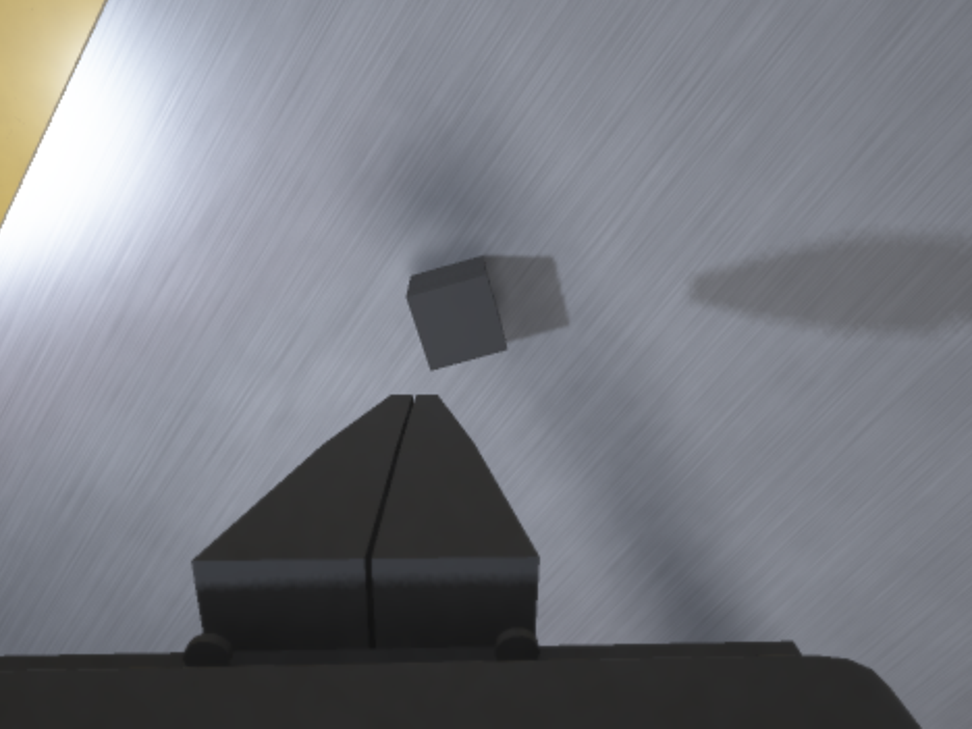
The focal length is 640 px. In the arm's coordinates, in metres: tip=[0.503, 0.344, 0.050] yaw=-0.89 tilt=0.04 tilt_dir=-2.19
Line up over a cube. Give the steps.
Cube: pixel (455, 314)
Going straight down, the gripper lands at: (426, 305)
Error right in the image ≈ 0.010 m
Error up in the image ≈ -0.003 m
Image right, in the arm's axes = (cos(yaw), sin(yaw)) = (cos(-0.89), sin(-0.89)) = (0.629, -0.777)
Image up, in the arm's axes = (-sin(yaw), cos(yaw)) = (0.777, 0.629)
Move = error right × image right + error up × image up = 0.010 × (0.629, -0.777) + (-0.003) × (0.777, 0.629) = (0.004, -0.010) m
Target = tip + move = (0.503, 0.344) + (0.004, -0.010) = (0.507, 0.334) m
Distance to move = √(0.004² + (-0.010)²) = 0.011 m
Lined up before the move (within 0.02 m)? 0.011 < 0.02, so yes
